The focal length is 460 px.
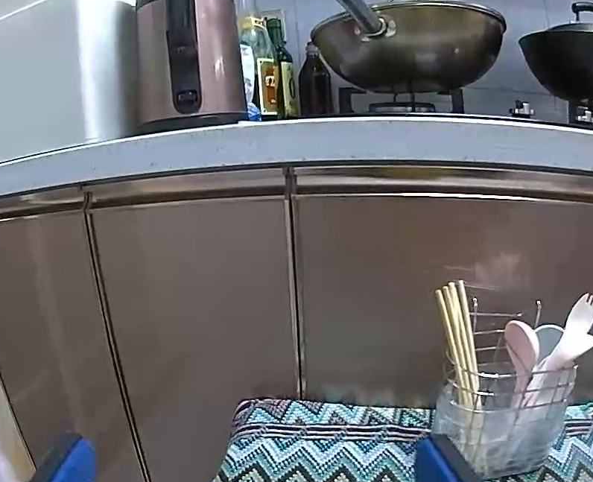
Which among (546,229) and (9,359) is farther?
(9,359)

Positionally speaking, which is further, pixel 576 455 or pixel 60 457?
pixel 576 455

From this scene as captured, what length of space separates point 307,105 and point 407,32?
392 millimetres

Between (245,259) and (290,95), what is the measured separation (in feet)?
1.757

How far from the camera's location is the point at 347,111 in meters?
0.835

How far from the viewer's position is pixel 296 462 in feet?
1.447

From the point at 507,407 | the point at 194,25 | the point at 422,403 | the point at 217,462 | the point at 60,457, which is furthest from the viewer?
the point at 217,462

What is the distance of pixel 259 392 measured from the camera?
570 millimetres

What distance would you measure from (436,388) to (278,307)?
0.223 meters

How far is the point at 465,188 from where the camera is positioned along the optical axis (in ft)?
1.534

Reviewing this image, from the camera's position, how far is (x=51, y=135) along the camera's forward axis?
523 millimetres

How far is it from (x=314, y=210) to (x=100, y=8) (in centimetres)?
39.2

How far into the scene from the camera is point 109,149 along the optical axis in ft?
1.664

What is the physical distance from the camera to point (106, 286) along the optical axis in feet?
1.853

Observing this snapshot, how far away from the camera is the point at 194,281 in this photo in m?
0.543

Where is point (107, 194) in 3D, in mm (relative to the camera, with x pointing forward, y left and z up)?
(531, 231, 62)

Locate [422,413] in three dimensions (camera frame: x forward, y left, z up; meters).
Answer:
(0.517, -0.158, -0.206)

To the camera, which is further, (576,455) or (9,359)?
(9,359)

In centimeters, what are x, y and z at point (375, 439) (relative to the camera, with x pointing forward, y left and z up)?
(47.2, -9.2, -21.8)

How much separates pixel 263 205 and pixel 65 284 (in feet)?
0.995

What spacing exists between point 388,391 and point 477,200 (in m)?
0.258

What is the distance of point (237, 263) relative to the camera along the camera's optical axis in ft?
1.737

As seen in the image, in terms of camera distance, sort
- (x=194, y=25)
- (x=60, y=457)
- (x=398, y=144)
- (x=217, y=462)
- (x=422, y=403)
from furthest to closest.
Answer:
1. (x=217, y=462)
2. (x=422, y=403)
3. (x=194, y=25)
4. (x=398, y=144)
5. (x=60, y=457)
